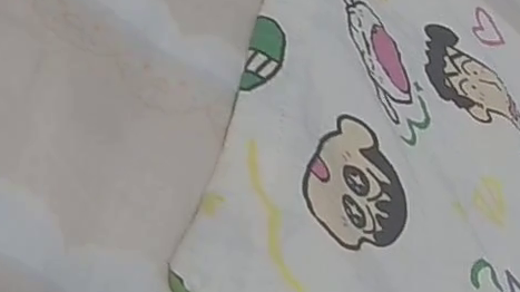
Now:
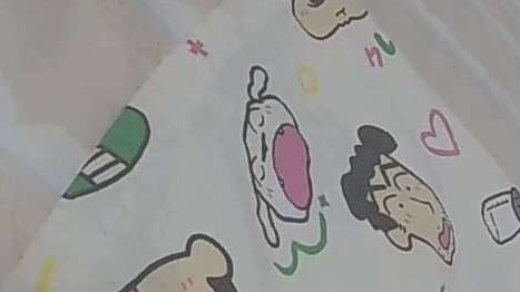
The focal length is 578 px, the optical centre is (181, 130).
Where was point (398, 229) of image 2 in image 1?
[476, 106]
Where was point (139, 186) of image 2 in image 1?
[293, 78]
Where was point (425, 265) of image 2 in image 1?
[506, 133]
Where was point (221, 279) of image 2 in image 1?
[370, 149]
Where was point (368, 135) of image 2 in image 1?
[433, 32]
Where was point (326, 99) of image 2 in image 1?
[396, 4]
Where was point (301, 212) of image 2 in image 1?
[406, 95]
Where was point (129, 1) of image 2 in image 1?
out of view
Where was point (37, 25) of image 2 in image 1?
out of view
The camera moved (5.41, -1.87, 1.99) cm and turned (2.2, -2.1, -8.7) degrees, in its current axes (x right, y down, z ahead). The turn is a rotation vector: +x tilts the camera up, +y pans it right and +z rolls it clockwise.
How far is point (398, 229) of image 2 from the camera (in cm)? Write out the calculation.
Same point in image 1: (476, 106)
Lens distortion: too large to triangulate
Estimated depth ≈ 20.7 cm
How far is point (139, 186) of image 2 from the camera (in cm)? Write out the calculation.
Same point in image 1: (293, 78)
Lens distortion: small
With the camera's turn undone = (293, 78) rotated by (-2.2, 2.1, 8.7) degrees = (320, 119)
Disparity in x = 320 - 139 = 181 px
Pixels from centre = 320 - 181 = 139 px
Depth = (focal length · move right - pixels from centre · move ahead) / disparity = (578 · 5.41 - 139 · 1.99) / 181 = (3126.98 - 276.61) / 181 = 2850.37 / 181 = 15.7 cm
